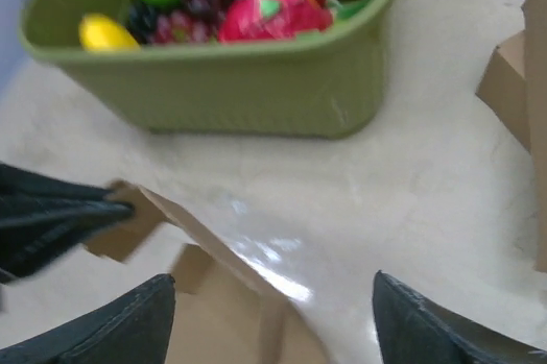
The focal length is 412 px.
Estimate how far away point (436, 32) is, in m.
0.468
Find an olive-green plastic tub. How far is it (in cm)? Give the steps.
Location: (246, 91)
Endpoints: (32, 57), (387, 57)
Span in pixels = 387 - 32 = 355 px
Real span ~ 33.1 cm
Distance = focal length * real span / span in pixels = 412 * 33.1 / 355 = 38.4 cm
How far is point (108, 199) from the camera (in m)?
0.253
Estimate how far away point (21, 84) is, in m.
0.649
